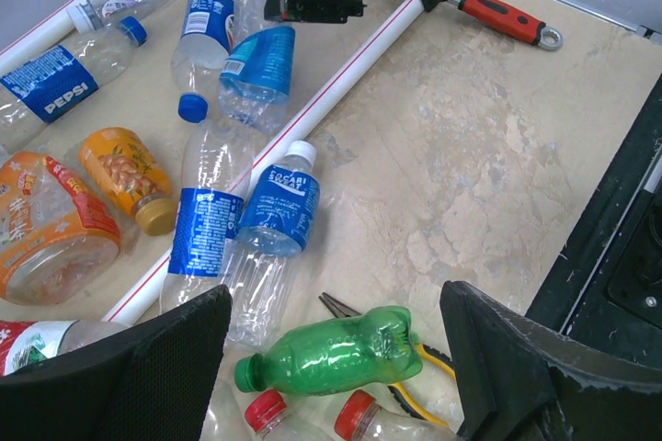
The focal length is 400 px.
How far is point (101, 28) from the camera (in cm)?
51.1
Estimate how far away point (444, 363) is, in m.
0.352
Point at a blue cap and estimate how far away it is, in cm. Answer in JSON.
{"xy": [193, 106], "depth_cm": 43.6}
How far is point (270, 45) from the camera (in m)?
0.398
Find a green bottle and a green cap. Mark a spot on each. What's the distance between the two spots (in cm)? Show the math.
Green bottle: pixel (336, 354), depth ≈ 31.5 cm
Green cap: pixel (245, 367), depth ≈ 34.4 cm
Offset in the image plane ≈ 8.5 cm
Depth offset = 34.4 - 31.5 = 2.9 cm
Distance = √(offset in the image plane² + depth offset²) = √(8.5² + 2.9²) = 9.0 cm
